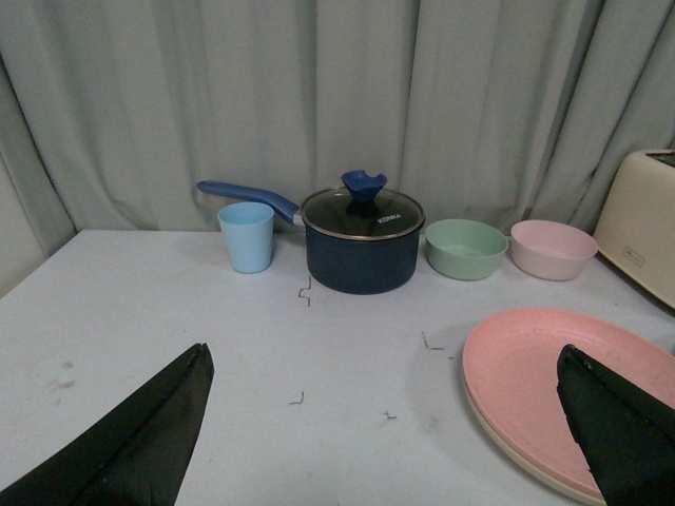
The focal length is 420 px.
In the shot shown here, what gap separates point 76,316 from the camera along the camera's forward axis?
0.520 m

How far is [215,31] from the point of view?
0.514 meters

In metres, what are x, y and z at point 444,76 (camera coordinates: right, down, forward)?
(0.139, -0.236, 0.540)

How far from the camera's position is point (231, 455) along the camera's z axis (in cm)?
35.9

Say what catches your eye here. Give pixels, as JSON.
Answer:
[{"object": "pink plate", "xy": [548, 380]}]

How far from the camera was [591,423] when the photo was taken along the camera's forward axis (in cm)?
8.8

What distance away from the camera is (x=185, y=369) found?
0.285 feet

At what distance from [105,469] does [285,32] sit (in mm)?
555

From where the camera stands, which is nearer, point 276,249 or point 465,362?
point 465,362

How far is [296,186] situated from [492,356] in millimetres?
364

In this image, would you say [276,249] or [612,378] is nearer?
[612,378]

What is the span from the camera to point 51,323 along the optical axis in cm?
50.8

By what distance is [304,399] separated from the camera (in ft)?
1.353

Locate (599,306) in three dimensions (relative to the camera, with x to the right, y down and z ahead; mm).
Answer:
(348, 62, 553)

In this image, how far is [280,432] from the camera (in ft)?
1.243

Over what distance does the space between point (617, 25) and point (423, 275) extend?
0.394 meters

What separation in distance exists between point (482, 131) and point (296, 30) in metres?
0.285

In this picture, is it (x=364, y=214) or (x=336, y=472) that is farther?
(x=364, y=214)
